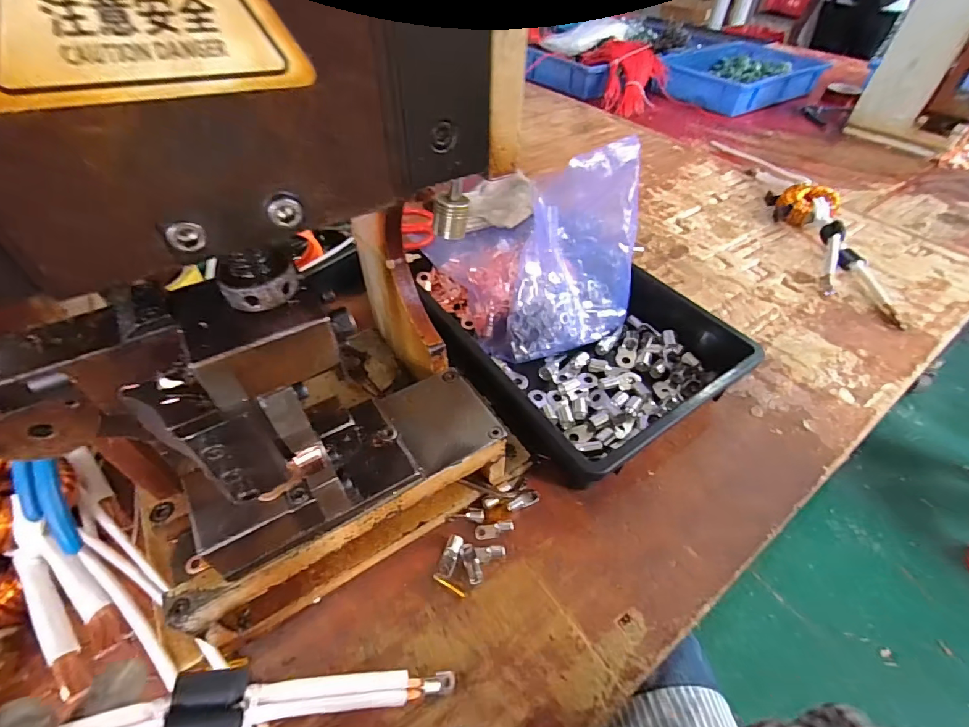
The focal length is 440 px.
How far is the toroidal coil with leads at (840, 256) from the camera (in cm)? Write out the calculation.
Opposite edges: (822, 185), (894, 326)
True span ≈ 23.1 cm
Apparent span = √((894 - 822)² + (326 - 185)²) = 158 px
Distance from the camera = focal length × true span / apparent span = 440 × 23.1 / 158 = 64.3 cm
